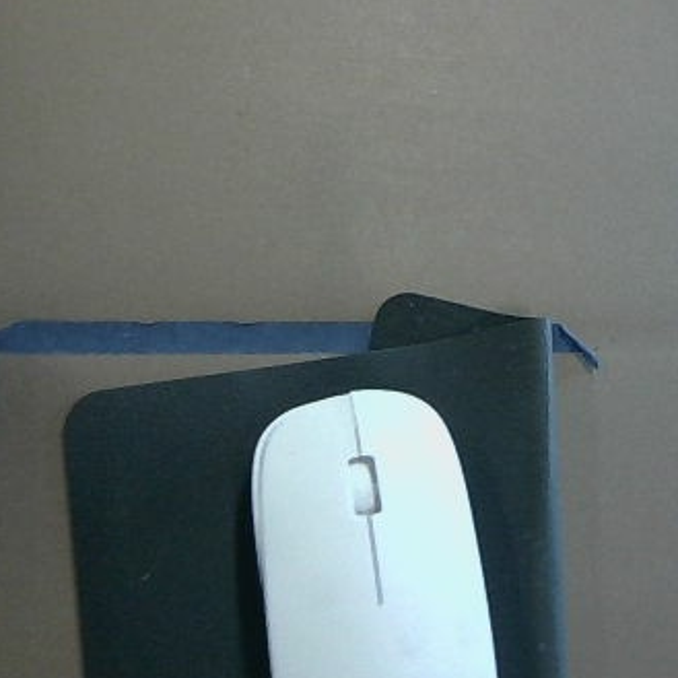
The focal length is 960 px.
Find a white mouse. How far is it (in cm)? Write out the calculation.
Location: (367, 557)
Endpoints: (258, 561), (475, 535)
Span in the image = √((475 - 258)² + (561 - 535)²) = 219 px
True span ≈ 5.7 cm
Distance from the camera = focal length · true span / span in the image = 960 · 5.7 / 219 = 25.0 cm
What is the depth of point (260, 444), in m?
0.26
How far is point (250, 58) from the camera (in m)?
0.32
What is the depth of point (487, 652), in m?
0.25
